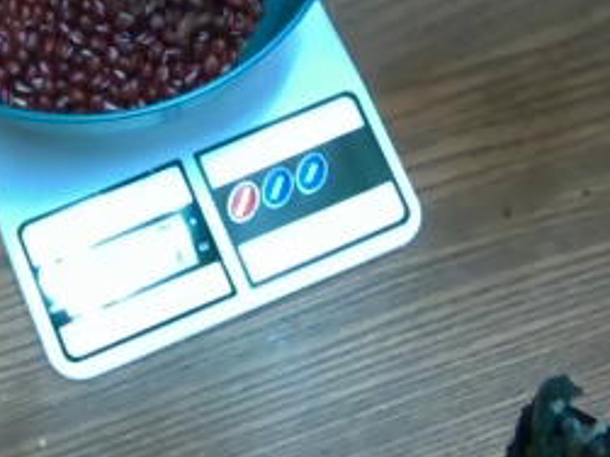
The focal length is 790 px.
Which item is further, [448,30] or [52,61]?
[448,30]

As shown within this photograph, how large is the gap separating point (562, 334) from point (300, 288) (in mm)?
101

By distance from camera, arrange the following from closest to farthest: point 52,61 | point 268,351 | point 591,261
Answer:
point 52,61, point 268,351, point 591,261

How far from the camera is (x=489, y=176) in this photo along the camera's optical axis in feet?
1.117

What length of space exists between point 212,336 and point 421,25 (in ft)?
0.527

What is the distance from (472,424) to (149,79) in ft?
0.577

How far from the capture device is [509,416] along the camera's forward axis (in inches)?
12.65

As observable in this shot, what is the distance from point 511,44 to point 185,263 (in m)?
0.171

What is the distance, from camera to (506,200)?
1.113ft

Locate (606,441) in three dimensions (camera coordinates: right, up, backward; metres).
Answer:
(0.030, -0.021, -0.090)

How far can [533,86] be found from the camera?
13.86 inches

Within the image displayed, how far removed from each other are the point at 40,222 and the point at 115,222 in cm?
2.9

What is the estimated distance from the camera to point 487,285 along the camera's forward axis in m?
0.331

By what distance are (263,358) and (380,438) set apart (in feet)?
0.169

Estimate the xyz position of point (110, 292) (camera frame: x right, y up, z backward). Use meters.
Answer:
(-0.073, -0.024, -0.290)

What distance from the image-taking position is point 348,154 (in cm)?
31.3

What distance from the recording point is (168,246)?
0.296 metres

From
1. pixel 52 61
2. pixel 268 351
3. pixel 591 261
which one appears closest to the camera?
pixel 52 61

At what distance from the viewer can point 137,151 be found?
0.297 m

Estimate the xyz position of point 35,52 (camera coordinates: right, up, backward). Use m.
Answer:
(-0.094, 0.062, -0.262)

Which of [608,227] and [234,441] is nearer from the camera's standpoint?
[234,441]

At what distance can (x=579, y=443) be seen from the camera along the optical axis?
3.66 inches
